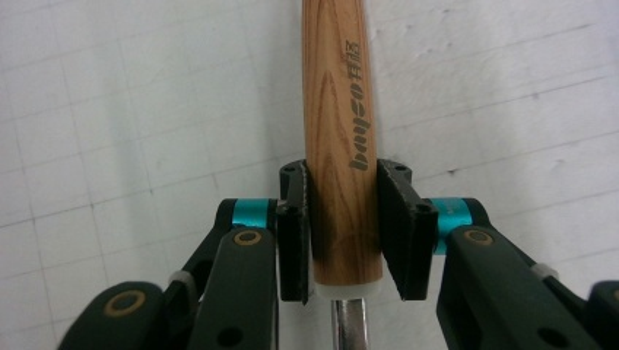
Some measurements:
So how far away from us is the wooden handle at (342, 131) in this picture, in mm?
approximately 82 millimeters
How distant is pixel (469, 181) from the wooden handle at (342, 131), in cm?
approximately 5 centimeters
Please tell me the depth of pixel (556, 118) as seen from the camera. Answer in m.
approximately 0.11 meters
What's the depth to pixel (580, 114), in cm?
approximately 11 centimeters
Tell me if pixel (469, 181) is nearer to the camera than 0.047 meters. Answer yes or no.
no
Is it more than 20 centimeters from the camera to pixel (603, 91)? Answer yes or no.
no
